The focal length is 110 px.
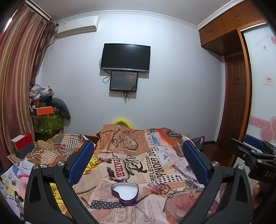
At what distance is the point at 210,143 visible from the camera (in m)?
1.959

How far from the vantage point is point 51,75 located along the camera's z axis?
1.394m

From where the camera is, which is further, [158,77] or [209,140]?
[209,140]

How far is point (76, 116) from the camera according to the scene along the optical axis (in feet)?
5.171

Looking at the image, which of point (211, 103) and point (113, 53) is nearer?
point (113, 53)

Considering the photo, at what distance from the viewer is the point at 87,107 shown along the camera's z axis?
1.577m

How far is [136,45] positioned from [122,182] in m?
1.694

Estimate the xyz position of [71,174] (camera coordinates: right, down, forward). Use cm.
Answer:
(-5.3, 5.0, 6.0)

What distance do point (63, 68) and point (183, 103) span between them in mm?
2232

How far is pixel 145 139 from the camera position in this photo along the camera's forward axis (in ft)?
3.075

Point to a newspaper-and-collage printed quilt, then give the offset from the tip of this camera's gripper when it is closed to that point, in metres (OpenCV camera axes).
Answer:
(155,160), offset (0.095, 0.240, 0.410)

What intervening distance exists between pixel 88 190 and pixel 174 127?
1713mm

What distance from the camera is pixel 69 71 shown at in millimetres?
1438

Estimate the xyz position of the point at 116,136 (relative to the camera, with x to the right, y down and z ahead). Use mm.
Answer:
(-166, 190, 780)

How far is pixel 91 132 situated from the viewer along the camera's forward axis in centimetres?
164.9

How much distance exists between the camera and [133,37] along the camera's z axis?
145.8cm

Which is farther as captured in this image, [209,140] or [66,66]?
[209,140]

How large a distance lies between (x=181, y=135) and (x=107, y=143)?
67.3 centimetres
